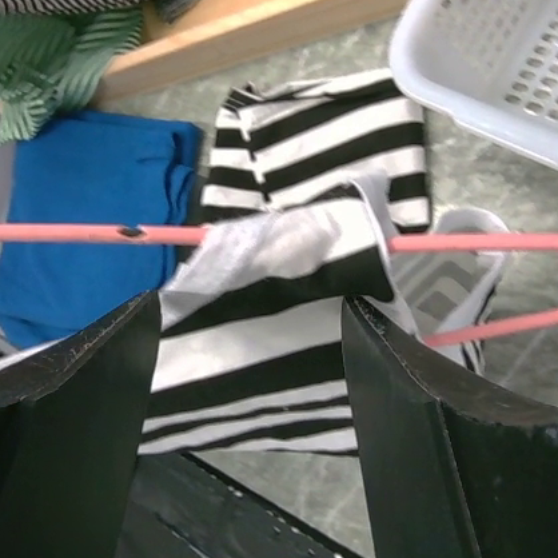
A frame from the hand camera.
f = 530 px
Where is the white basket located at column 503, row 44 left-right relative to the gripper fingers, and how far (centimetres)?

16.8cm to the right

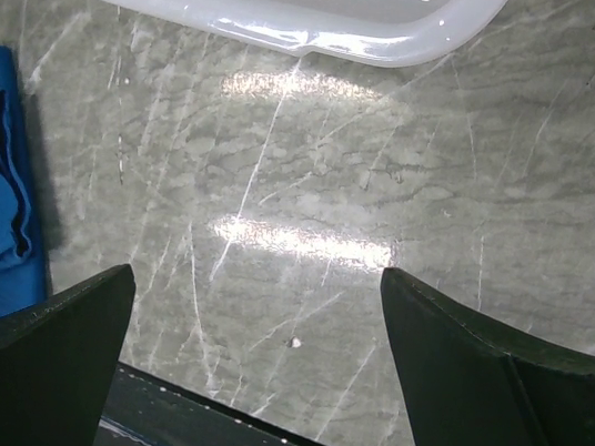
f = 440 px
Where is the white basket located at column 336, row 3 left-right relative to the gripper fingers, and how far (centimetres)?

4.3cm to the right

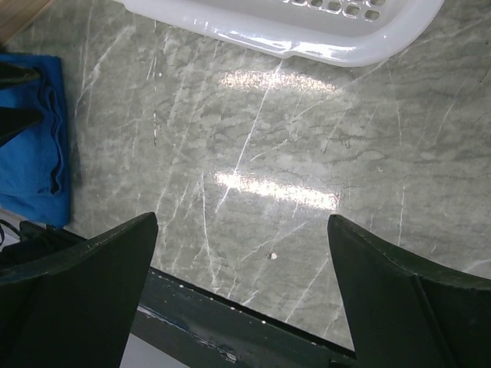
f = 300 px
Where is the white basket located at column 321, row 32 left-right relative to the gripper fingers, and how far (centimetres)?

4.1cm to the right

